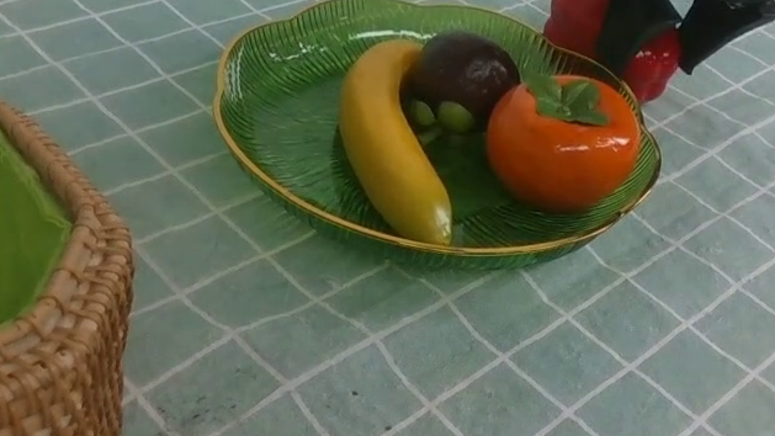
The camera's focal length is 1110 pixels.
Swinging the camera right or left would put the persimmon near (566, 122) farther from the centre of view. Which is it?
Left.
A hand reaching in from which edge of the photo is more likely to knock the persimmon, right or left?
Right.
